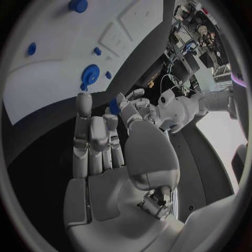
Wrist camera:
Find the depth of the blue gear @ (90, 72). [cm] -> 16.7
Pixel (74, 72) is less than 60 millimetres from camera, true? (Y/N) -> N
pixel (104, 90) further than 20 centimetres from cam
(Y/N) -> Y
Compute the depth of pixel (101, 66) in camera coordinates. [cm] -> 19.1
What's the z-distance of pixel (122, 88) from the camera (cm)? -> 53.5
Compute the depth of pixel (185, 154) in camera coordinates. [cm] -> 149.9
